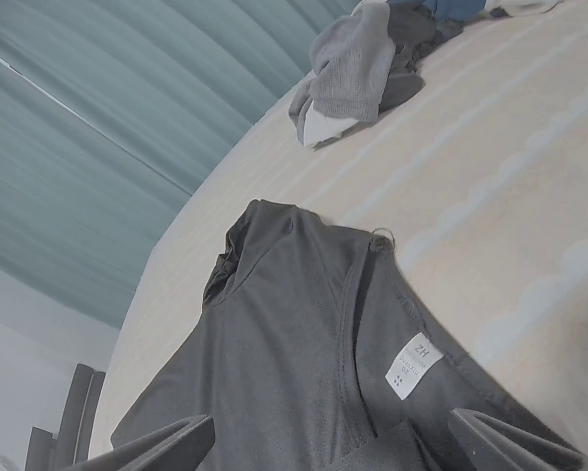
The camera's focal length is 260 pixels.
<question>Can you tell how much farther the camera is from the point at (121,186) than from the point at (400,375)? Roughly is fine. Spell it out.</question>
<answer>one hundred forty-six centimetres</answer>
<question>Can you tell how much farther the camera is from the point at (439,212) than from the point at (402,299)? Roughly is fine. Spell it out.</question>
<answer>two centimetres</answer>
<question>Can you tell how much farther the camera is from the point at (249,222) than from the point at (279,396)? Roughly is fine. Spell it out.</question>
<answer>twenty centimetres</answer>
